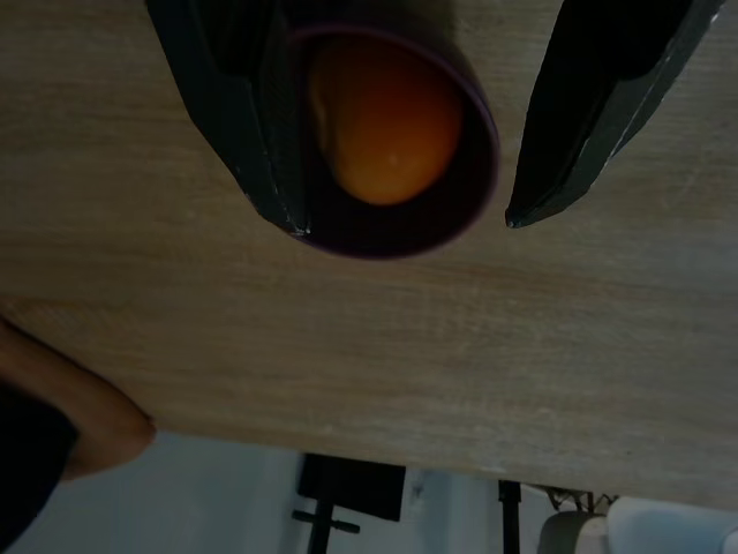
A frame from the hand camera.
Question: Camera-to-orange range?
Answer: I'd say 161 mm.

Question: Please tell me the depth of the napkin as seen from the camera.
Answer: No napkin in view, so I can't say.

Question: Which one is closer up, the spot at [444, 350] or the spot at [699, 187]?
Answer: It looks like the spot at [699, 187] is nearer.

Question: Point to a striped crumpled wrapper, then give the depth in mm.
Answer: This photo doesn't show any striped crumpled wrapper.

